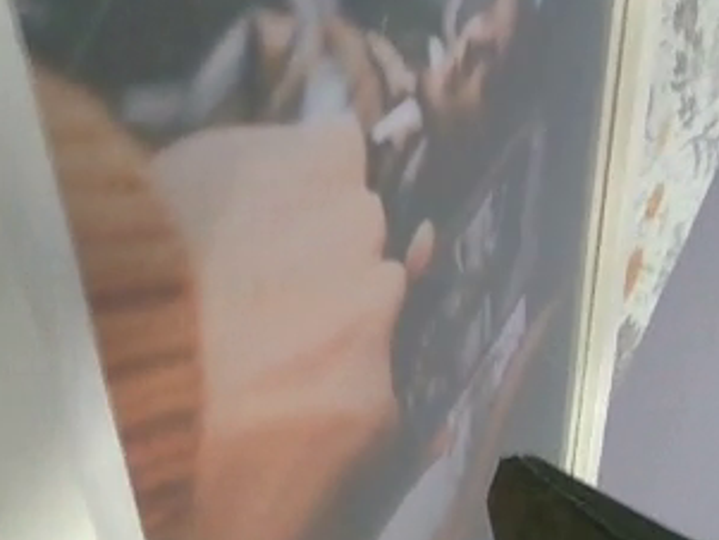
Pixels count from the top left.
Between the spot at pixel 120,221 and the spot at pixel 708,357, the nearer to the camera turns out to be the spot at pixel 120,221.
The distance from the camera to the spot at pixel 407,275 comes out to 31.0 centimetres.
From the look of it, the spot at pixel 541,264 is 40.9 centimetres from the camera.
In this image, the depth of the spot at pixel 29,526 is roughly 17.3 centimetres.
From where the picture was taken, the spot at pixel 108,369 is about 20.0 centimetres away.
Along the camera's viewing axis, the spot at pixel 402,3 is 26.5 centimetres out.
